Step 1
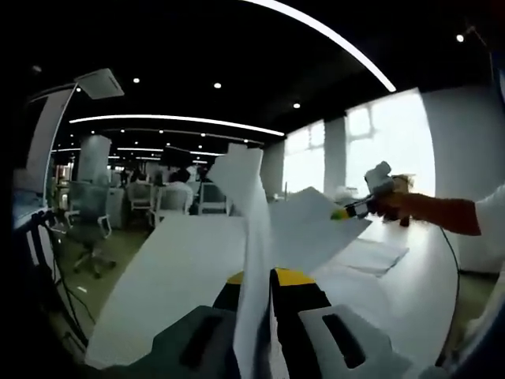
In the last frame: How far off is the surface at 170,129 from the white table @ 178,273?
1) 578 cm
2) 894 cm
1
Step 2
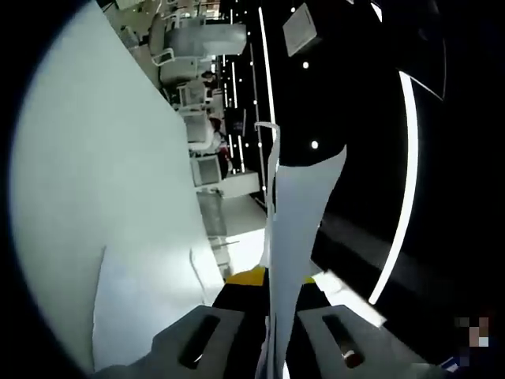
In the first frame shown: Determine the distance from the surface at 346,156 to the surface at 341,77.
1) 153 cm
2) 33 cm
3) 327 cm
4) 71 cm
1
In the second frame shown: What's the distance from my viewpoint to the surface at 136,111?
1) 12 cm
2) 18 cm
2
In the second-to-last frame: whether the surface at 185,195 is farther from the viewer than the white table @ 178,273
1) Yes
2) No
1
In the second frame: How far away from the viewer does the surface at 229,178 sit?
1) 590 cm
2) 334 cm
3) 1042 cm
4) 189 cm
1
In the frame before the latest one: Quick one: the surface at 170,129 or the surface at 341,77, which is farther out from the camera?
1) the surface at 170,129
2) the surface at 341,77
1
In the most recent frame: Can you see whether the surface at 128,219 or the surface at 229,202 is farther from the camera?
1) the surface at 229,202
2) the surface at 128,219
1
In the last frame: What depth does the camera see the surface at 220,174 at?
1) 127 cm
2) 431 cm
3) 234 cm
3
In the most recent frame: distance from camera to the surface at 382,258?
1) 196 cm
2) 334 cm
1
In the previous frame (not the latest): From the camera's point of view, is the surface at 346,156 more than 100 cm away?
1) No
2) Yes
2
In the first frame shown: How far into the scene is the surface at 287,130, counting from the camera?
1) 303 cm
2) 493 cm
2
